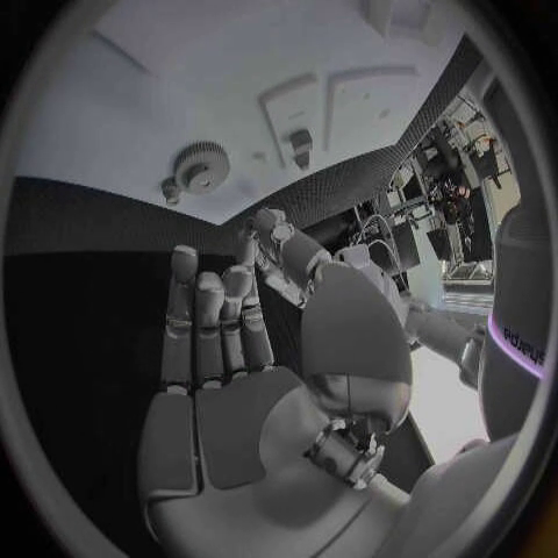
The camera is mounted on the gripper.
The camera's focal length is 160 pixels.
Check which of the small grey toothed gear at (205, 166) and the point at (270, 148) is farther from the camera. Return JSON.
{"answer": "point at (270, 148)"}
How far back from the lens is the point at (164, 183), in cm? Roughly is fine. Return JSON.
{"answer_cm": 14}
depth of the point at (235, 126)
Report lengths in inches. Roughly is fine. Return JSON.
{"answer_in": 5}
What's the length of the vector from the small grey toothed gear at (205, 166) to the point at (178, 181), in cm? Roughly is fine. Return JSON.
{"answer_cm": 3}
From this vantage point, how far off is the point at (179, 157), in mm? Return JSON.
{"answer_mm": 120}
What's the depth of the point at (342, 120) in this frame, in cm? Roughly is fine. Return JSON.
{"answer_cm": 14}
